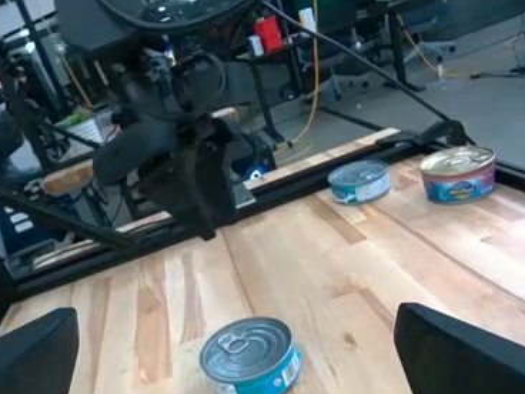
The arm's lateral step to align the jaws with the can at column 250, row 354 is 1.1 inches right.
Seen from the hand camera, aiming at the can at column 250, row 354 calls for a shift down.
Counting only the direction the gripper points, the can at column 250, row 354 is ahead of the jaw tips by 10.0 inches.
